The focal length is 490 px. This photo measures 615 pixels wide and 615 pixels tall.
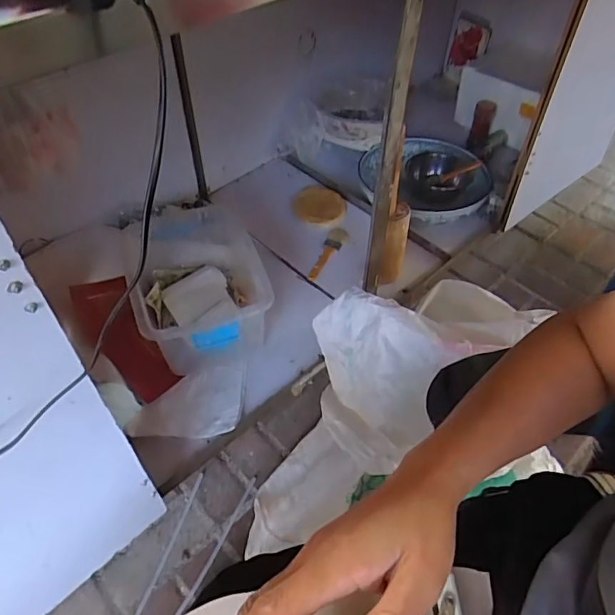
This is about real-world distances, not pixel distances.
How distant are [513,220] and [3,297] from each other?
1058 mm

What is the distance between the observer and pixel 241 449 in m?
1.027

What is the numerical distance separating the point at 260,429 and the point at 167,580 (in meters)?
0.322

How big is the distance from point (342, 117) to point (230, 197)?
35.1 cm

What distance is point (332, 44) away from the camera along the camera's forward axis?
1158 millimetres

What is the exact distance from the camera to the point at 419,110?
139.0 cm

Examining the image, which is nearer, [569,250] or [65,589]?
[65,589]

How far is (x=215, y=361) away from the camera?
3.237 ft

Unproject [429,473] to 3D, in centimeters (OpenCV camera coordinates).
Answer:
(7.2, 9.8, 29.1)

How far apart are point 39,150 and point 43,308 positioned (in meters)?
0.559

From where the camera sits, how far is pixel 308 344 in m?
1.026

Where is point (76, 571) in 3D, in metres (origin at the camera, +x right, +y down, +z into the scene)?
(-0.331, 0.378, 0.708)

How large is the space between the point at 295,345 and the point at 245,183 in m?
0.553

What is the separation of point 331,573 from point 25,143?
2.803 feet

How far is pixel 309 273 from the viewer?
3.784ft

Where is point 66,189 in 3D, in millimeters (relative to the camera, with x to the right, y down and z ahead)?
(-456, -224, 937)

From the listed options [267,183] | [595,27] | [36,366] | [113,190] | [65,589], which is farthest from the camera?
[267,183]

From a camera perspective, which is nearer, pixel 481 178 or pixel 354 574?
pixel 354 574

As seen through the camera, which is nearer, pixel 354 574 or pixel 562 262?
pixel 354 574

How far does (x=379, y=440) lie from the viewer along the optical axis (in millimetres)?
723

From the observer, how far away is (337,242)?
1.191 metres

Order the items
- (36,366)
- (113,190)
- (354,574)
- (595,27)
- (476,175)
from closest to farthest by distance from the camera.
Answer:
(354,574), (36,366), (595,27), (113,190), (476,175)

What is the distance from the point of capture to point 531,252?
1.297m
